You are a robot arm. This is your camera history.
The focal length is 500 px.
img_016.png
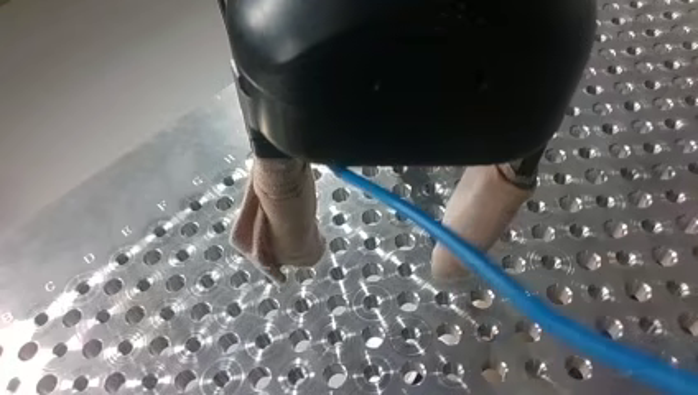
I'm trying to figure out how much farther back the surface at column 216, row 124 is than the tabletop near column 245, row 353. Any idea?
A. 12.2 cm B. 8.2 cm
B.
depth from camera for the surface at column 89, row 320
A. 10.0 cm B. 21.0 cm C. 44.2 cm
B.
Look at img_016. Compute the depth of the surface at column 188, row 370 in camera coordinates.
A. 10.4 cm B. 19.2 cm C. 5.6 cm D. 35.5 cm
B.
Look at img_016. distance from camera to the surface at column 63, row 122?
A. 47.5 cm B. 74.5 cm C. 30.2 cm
C.
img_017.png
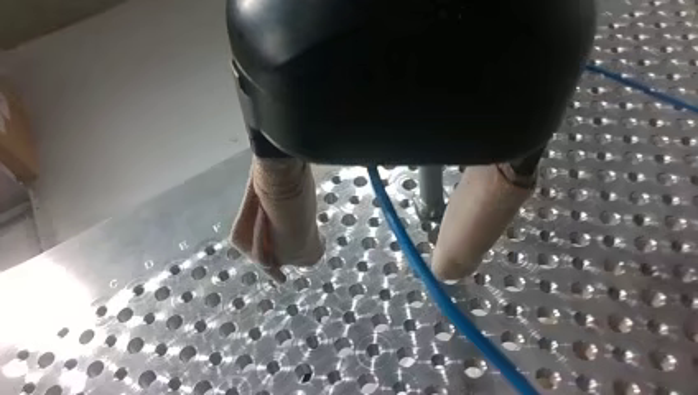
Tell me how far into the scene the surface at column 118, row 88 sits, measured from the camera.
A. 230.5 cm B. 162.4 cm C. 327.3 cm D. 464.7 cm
B.
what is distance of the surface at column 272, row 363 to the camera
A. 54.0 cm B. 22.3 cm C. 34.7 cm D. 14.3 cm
B.
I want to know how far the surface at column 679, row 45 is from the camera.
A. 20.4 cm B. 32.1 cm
B.
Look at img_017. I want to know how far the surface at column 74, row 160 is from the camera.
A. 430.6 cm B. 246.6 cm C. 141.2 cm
C.
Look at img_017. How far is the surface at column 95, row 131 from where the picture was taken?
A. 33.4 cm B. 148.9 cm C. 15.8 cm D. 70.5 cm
B.
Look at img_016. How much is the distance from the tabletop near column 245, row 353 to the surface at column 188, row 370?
2.3 cm
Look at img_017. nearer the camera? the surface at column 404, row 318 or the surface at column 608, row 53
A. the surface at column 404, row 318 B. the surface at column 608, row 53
A.
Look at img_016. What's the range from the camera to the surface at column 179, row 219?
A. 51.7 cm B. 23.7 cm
B.
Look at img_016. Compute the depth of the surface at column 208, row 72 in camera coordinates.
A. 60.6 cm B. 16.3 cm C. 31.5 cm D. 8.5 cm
C.
